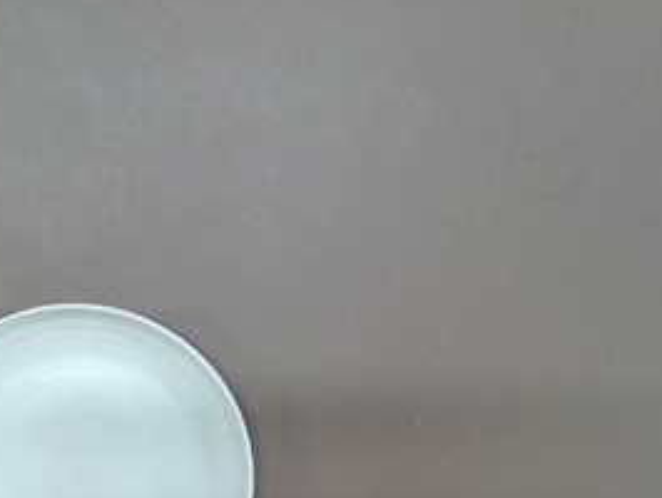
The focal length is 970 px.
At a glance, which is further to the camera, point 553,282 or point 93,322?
point 553,282

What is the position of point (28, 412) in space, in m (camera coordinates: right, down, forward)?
(-0.173, 0.092, 0.531)

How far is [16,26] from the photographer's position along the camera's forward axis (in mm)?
533

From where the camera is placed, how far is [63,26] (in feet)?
1.759

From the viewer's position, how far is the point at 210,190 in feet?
1.789

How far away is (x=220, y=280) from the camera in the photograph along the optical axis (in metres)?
0.546

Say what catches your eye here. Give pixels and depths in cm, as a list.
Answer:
- beige plate (78, 476): 53.5 cm

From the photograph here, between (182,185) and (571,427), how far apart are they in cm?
26.2

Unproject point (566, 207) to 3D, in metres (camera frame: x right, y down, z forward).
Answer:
(0.129, -0.021, 0.566)

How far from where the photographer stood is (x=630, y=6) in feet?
1.867

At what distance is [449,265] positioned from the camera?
55.9cm

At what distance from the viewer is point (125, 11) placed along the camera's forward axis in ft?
1.771

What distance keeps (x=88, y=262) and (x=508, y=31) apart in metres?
0.264

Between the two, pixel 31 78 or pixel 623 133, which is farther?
pixel 623 133

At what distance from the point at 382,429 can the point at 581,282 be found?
139 millimetres

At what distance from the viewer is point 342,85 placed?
0.552 meters

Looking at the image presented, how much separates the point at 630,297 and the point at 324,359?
17.6 cm
